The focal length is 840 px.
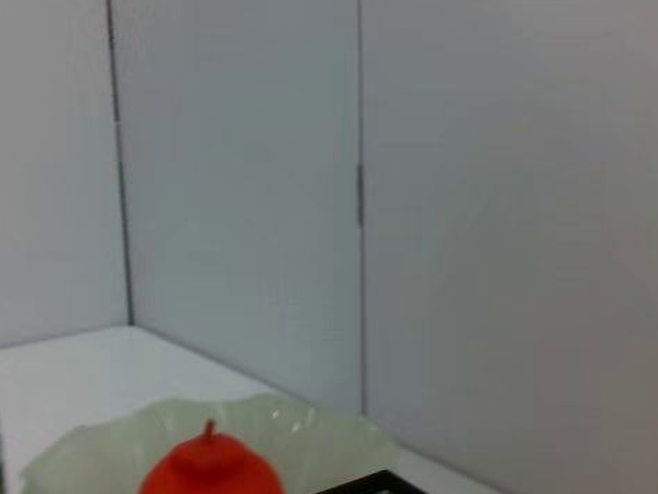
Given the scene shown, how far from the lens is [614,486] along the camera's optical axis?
0.497 m

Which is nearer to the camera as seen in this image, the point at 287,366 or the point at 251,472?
the point at 251,472

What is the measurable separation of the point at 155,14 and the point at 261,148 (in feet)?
0.675

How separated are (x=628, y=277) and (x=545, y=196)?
0.223 ft

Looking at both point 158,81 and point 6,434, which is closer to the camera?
point 6,434

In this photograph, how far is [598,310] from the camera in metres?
0.487

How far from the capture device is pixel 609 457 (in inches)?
19.57

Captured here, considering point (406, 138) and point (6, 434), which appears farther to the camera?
point (6, 434)

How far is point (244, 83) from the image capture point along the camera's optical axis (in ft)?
2.367

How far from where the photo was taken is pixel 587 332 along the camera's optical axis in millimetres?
495

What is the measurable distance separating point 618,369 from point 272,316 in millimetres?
338

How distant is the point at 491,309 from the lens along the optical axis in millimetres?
548

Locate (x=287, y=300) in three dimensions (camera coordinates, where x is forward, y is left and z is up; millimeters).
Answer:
(724, 35, -46)

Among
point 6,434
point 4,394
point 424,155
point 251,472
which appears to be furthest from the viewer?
point 4,394

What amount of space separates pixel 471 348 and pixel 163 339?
43.3 cm

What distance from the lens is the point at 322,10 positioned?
63.0cm

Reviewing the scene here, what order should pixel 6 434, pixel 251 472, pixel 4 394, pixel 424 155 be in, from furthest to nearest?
pixel 4 394
pixel 6 434
pixel 424 155
pixel 251 472

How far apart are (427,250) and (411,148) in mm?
71

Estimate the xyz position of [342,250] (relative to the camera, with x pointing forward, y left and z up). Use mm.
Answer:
(656, -10, -3)

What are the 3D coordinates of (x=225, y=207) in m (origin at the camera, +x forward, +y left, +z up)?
(0.779, 0.096, 0.037)

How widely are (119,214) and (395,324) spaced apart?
0.431 m

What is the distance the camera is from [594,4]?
458mm

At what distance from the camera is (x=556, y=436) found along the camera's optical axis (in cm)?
52.4
